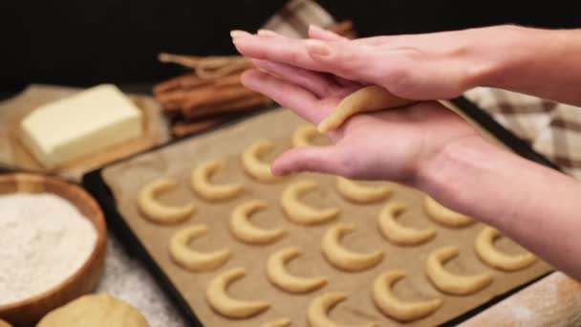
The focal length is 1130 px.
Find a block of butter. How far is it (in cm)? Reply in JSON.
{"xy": [80, 125], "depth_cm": 100.2}
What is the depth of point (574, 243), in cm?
63.3
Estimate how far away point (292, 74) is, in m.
0.765
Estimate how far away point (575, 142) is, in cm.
98.9
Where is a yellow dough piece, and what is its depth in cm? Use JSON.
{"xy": [361, 105], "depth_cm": 73.2}
